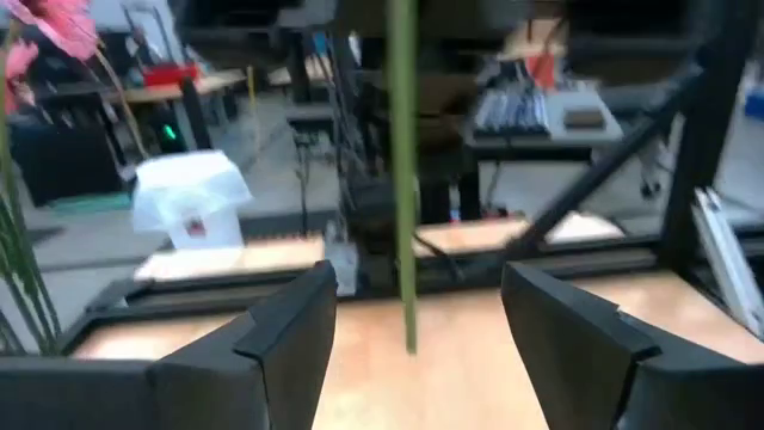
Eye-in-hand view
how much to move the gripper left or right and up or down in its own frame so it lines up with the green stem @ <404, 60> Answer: Left: 0.1 in, up: 2.4 in
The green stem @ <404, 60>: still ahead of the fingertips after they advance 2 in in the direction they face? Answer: Yes
